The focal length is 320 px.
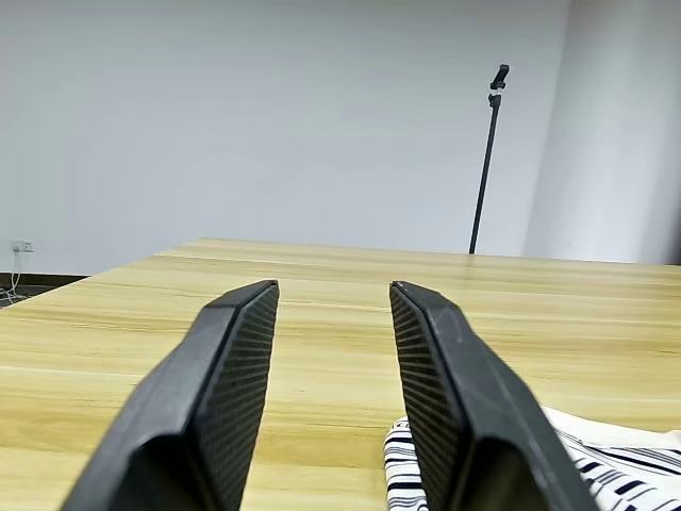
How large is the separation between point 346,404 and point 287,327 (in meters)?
0.154

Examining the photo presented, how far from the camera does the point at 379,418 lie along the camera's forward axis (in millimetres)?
244

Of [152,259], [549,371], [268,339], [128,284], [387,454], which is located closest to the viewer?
[268,339]

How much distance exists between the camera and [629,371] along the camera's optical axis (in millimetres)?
339

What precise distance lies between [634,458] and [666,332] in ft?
1.162

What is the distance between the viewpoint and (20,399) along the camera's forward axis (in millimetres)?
234

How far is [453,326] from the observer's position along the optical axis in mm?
69

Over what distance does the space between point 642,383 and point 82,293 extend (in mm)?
675

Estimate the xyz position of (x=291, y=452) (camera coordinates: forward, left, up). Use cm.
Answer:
(20.7, 3.3, -11.5)

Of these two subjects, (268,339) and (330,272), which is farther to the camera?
(330,272)

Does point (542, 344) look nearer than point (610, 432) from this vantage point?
No

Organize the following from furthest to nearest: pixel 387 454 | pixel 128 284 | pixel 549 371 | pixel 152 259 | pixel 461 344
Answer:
pixel 152 259, pixel 128 284, pixel 549 371, pixel 387 454, pixel 461 344

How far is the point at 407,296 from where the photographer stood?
0.084 m

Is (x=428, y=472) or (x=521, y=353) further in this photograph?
(x=521, y=353)

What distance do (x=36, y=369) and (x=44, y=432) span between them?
0.094 meters

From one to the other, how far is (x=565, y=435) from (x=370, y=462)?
145 mm

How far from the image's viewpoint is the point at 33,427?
209 mm

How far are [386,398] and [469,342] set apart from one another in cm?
22.4

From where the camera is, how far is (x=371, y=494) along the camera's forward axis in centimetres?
18.3

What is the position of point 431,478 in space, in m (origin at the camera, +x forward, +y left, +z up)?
(0.067, -0.019, -0.043)

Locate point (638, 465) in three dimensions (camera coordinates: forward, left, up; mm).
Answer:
(210, -197, -127)

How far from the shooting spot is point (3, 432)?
0.661 feet

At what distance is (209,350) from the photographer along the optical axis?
0.063 meters
